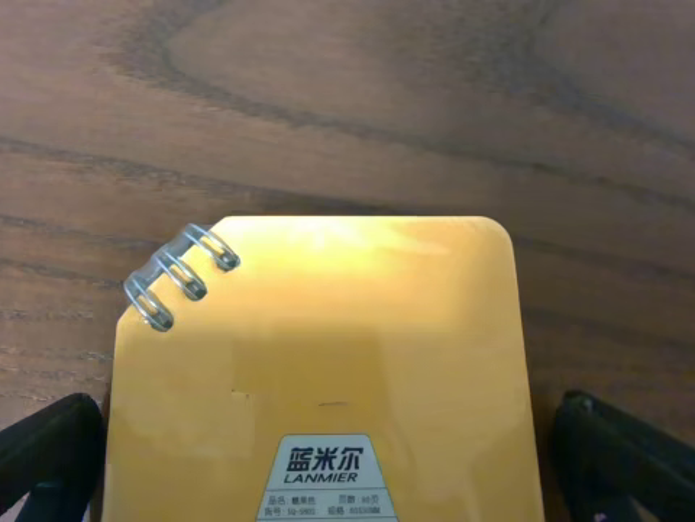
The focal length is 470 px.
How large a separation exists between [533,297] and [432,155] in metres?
0.041

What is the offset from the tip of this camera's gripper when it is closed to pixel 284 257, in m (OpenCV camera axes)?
(-0.007, -0.035, 0.000)

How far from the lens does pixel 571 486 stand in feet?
0.293

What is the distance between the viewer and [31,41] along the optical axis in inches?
4.79

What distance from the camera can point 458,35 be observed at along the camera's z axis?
12.5 cm

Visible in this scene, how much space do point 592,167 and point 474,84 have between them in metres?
0.035

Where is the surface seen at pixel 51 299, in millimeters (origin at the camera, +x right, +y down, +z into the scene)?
(-68, 9, 104)

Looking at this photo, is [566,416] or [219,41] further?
[219,41]

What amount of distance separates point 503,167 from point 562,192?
15 mm

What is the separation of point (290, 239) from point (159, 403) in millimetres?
40

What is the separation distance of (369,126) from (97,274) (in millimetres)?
74

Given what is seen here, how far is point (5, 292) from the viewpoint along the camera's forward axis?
0.104 meters

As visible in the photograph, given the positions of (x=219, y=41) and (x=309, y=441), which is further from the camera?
(x=219, y=41)

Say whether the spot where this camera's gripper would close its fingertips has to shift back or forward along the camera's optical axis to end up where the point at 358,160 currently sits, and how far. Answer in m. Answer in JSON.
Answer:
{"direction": "forward", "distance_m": 0.020}

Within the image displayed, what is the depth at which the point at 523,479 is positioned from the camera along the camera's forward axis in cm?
8.8

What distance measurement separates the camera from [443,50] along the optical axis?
0.406ft

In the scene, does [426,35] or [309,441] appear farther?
[426,35]

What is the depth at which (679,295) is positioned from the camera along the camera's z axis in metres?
0.109

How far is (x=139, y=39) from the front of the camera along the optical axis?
0.123m

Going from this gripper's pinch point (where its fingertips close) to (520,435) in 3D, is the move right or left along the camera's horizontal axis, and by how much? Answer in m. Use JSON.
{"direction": "right", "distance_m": 0.038}

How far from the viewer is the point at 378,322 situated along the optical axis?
92 mm

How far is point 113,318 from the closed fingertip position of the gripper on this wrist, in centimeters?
5.3

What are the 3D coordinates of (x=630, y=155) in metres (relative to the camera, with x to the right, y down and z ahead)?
(0.068, -0.025, 0.117)

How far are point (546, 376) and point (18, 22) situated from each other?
16.3 cm

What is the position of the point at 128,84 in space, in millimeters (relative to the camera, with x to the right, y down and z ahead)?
(-57, -46, 119)
